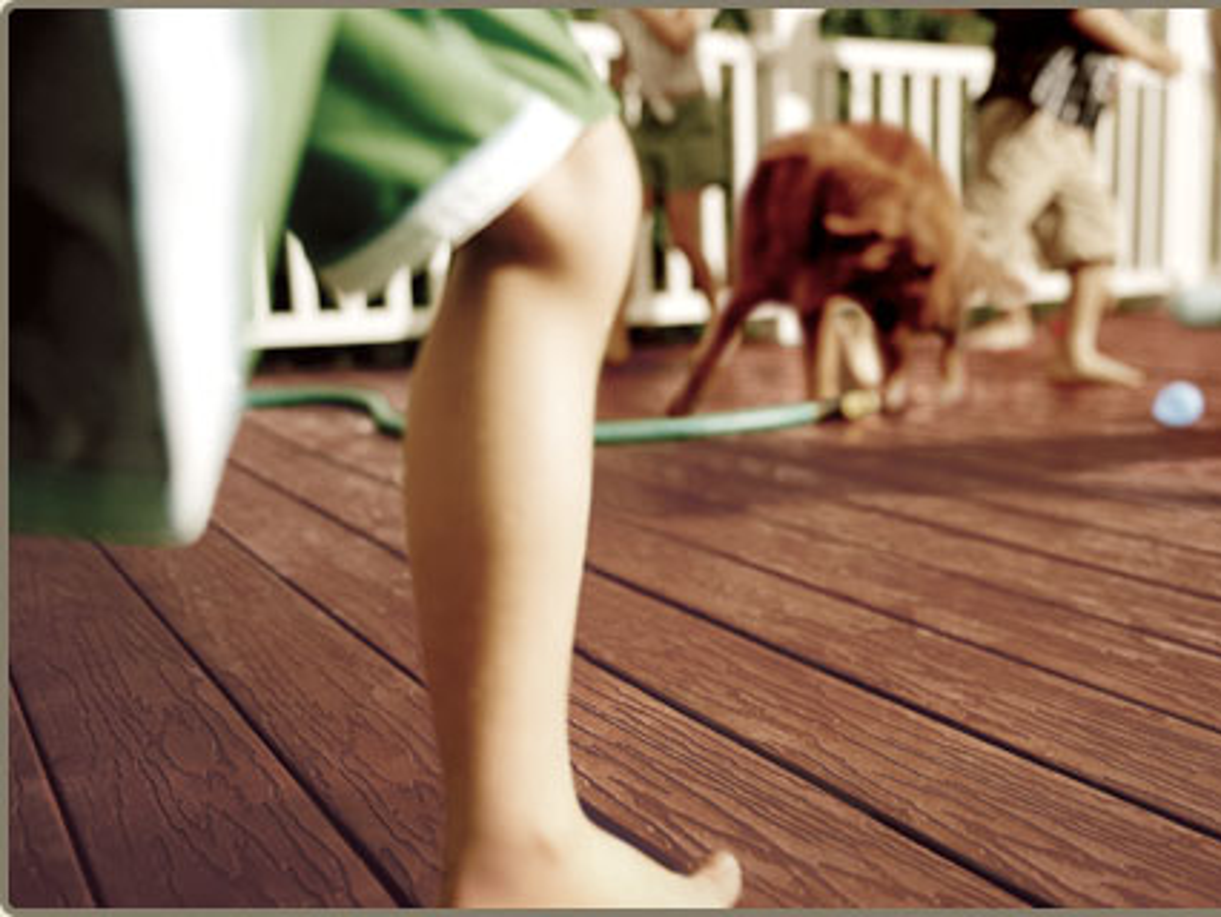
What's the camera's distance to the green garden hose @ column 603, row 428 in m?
4.01
